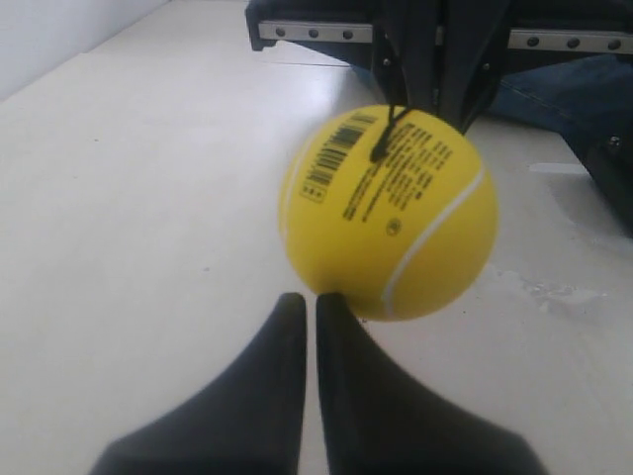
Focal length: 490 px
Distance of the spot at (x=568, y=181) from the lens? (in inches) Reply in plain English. Looks like 18.2 inches.
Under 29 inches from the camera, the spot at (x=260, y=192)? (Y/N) Y
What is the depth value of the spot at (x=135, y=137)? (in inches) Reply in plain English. It's roughly 21.9 inches from the lens.
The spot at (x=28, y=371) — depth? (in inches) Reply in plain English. The camera is 11.8 inches from the spot at (x=28, y=371).
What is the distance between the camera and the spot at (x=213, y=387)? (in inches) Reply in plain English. It's 2.8 inches away.
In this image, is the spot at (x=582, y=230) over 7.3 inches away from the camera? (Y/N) Y
